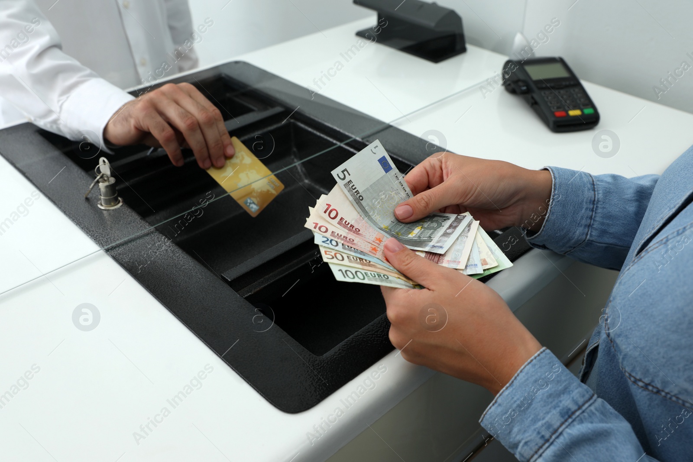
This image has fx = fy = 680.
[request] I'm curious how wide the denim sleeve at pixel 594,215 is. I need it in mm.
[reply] 111 mm
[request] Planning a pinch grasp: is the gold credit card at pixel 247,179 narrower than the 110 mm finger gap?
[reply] yes
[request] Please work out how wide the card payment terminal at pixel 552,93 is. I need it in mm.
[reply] 80 mm
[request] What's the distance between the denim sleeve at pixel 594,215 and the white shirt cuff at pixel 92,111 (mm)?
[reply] 587 mm
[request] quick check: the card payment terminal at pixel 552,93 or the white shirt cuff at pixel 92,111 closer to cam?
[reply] the white shirt cuff
